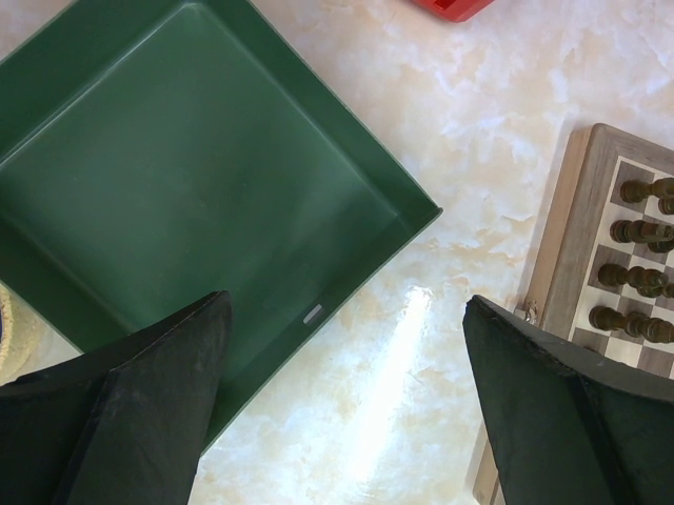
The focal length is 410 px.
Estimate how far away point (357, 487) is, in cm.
29.0
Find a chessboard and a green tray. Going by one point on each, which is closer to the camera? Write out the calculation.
Chessboard: pixel (605, 157), depth ≈ 28.7 cm
Green tray: pixel (181, 163), depth ≈ 25.7 cm
Comparison: 25.7 < 28.7
Answer: green tray
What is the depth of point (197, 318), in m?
0.119
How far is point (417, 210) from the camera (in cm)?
25.5
